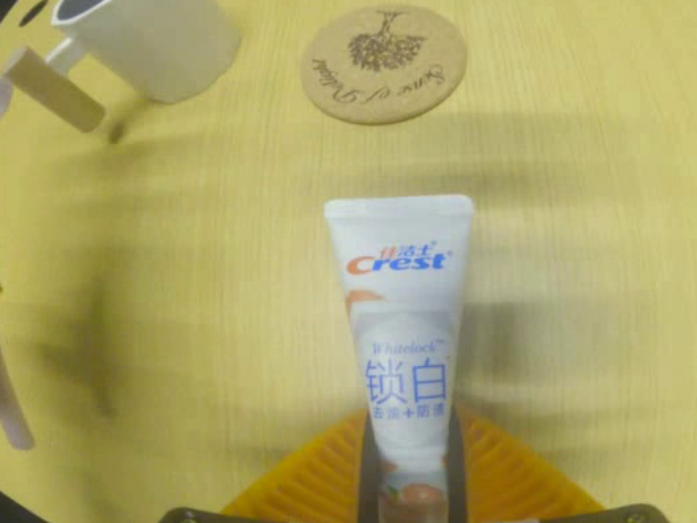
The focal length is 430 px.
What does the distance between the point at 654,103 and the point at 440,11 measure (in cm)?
14.5

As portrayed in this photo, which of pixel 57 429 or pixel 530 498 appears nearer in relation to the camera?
pixel 530 498

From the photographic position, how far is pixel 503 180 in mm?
199

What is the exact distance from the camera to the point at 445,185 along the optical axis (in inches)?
8.10

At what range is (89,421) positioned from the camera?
239 mm

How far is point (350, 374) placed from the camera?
200mm

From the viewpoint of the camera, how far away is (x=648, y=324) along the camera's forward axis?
0.545 feet

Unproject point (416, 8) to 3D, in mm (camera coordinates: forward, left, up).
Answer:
(230, -38, 182)

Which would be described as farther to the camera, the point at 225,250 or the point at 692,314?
the point at 225,250

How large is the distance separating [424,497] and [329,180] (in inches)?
6.78

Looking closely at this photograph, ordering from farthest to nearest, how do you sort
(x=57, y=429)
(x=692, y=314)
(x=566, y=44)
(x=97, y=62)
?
(x=97, y=62), (x=57, y=429), (x=566, y=44), (x=692, y=314)

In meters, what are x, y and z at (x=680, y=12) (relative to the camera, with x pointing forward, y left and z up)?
(0.184, -0.220, 0.199)

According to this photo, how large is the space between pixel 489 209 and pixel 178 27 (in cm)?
20.7

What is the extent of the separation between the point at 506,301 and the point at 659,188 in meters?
0.11

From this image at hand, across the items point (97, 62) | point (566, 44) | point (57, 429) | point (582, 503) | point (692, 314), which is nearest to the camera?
point (582, 503)

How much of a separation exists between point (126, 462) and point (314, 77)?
11.70 inches

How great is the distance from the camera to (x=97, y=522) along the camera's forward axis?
0.749ft

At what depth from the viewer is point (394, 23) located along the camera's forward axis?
23.1 cm

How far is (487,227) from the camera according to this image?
0.644 feet

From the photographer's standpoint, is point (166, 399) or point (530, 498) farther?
point (166, 399)

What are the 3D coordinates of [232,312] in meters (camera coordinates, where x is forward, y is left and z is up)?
(0.222, 0.061, -0.030)

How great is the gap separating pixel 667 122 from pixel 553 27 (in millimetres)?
95

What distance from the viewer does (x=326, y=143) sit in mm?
227
